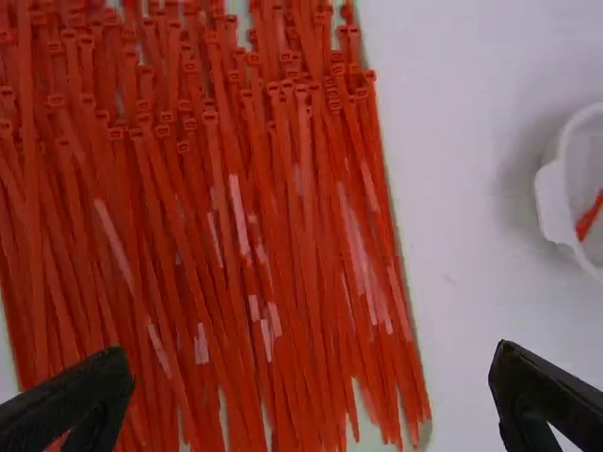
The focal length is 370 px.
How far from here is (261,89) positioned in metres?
0.254

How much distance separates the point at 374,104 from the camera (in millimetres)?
267

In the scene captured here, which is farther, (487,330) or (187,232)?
(487,330)

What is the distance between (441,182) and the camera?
0.971 feet

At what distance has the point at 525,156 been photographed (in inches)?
12.36

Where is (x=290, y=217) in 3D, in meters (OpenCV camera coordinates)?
(-0.013, -0.009, 0.258)

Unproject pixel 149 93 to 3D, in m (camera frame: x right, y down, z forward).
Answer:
(-0.105, -0.089, 0.238)

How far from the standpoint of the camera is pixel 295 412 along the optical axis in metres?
0.256

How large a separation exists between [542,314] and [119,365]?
1.100 ft

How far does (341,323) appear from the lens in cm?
26.5

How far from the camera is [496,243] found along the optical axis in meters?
0.305

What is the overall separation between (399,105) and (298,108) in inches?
3.47

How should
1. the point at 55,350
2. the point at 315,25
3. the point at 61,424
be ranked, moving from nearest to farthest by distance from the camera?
the point at 61,424, the point at 55,350, the point at 315,25

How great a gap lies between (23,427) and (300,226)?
8.09 inches

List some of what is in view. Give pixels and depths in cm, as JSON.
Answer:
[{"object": "white plastic container", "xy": [556, 188], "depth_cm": 27.0}]

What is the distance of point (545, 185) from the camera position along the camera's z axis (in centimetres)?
26.9

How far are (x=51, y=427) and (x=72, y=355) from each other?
0.191 meters

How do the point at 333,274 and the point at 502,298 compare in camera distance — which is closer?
the point at 333,274
